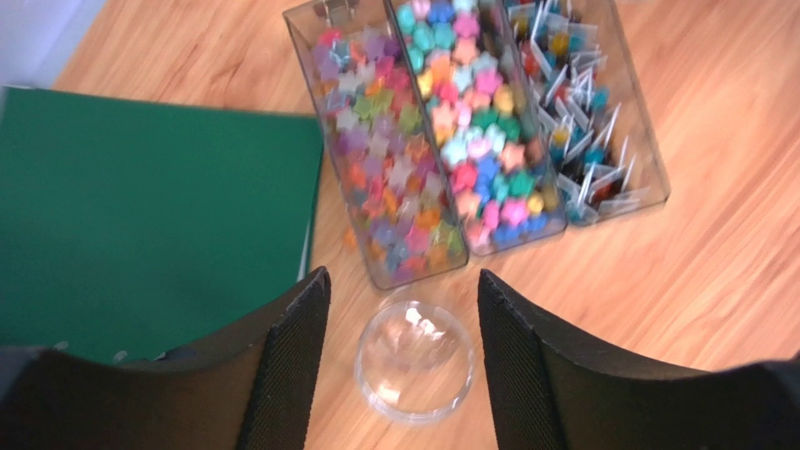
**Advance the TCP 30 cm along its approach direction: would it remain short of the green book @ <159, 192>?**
no

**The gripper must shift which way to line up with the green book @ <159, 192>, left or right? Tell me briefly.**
The green book @ <159, 192>? left.

